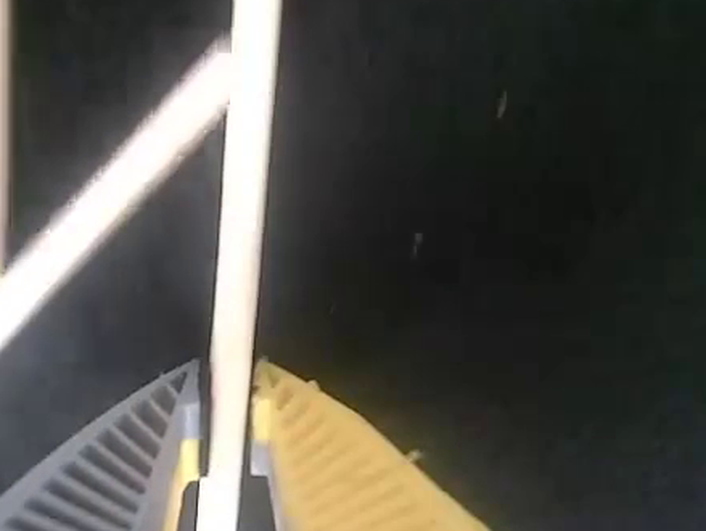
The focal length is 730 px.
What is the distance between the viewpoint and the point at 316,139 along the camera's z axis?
0.114 meters

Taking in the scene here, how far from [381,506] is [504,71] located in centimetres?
6.5

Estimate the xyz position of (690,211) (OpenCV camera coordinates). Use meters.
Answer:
(0.054, -0.009, 0.124)

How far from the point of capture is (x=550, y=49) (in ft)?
0.364

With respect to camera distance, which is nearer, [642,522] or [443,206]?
[443,206]

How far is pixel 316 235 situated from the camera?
0.398 feet

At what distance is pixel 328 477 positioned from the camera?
10.1 cm

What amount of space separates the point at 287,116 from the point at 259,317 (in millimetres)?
36

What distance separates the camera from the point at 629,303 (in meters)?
0.131

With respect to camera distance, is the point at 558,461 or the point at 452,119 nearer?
the point at 452,119

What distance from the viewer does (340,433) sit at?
0.358 feet

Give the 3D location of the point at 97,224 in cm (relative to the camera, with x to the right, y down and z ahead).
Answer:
(-4.2, -0.7, 11.7)

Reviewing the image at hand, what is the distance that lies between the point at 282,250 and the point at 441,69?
0.125 ft

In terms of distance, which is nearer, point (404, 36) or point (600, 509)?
point (404, 36)

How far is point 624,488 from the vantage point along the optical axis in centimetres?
15.0

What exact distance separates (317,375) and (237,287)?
2.4 centimetres

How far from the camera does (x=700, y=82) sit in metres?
0.115

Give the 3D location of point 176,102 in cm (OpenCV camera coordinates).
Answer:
(-2.7, -2.5, 11.0)

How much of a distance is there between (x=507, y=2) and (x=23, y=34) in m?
0.070

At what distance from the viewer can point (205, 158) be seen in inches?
4.50

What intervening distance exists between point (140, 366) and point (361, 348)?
4.0cm
